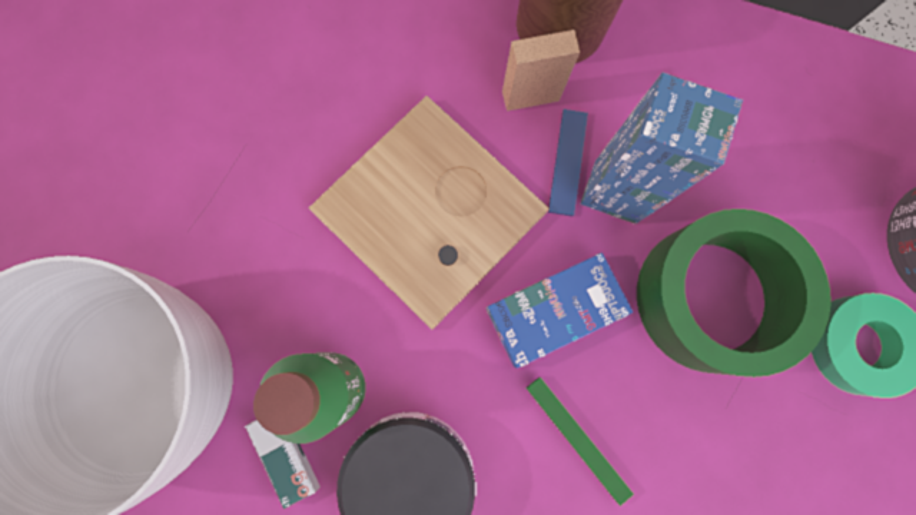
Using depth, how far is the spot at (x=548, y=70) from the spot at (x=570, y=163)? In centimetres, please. 7.0 centimeters
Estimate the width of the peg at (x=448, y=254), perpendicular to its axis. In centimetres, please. 1.4 centimeters
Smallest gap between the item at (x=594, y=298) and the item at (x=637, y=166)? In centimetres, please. 3.3 centimeters
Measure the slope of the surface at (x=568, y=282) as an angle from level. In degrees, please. 0°
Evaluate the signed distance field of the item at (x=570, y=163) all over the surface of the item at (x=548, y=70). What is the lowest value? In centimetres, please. 0.8 centimeters
